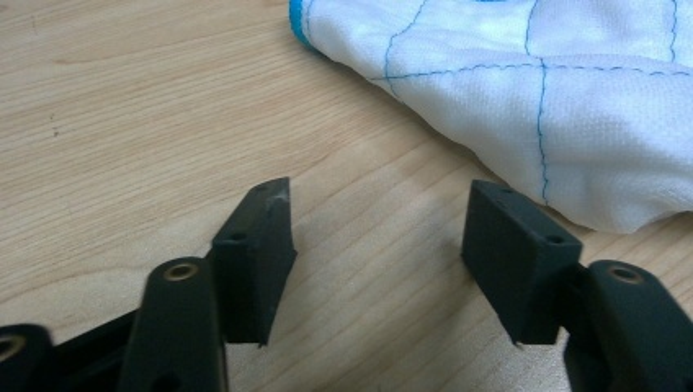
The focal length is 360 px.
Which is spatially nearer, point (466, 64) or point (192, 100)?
point (466, 64)

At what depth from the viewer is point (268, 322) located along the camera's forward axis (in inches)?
2.92

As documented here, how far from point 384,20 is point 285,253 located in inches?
3.92

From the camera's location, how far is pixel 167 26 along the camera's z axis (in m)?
0.159

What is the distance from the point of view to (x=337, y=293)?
0.101 metres

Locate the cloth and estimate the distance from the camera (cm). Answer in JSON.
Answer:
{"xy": [522, 90], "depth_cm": 9.7}

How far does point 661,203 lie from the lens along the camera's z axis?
3.53 inches

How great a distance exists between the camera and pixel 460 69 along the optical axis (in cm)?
10.6

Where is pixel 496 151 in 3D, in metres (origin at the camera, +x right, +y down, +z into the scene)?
(0.045, -0.014, 0.107)

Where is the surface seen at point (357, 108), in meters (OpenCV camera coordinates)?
(0.004, -0.033, 0.135)

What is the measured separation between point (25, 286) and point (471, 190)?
0.128 metres

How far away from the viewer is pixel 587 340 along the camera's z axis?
6.1 centimetres

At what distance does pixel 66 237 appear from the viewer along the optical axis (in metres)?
0.109

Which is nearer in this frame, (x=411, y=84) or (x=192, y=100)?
(x=411, y=84)

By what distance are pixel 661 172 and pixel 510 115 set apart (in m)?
0.038

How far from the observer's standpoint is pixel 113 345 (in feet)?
0.205
